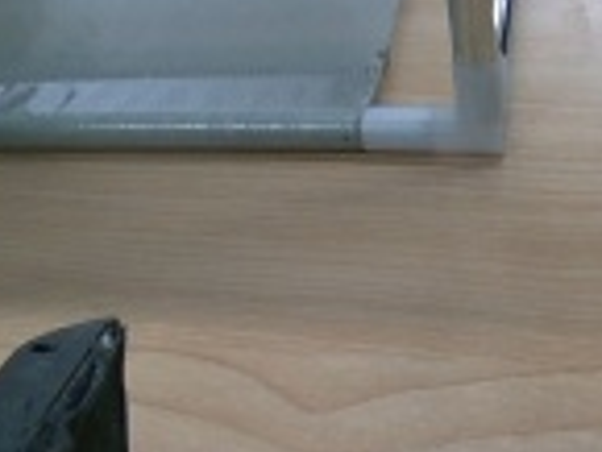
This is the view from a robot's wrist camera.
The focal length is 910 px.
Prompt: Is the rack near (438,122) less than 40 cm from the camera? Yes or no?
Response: Yes

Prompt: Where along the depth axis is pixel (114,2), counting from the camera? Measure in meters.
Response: I'd estimate 0.308 m.

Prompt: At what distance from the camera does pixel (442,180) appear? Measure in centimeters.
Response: Maybe 22.6 cm.

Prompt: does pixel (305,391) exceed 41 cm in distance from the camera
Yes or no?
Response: No

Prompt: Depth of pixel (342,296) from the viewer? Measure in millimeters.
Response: It's roughly 207 mm from the lens.

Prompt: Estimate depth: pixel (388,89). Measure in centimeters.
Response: Approximately 25.2 cm.

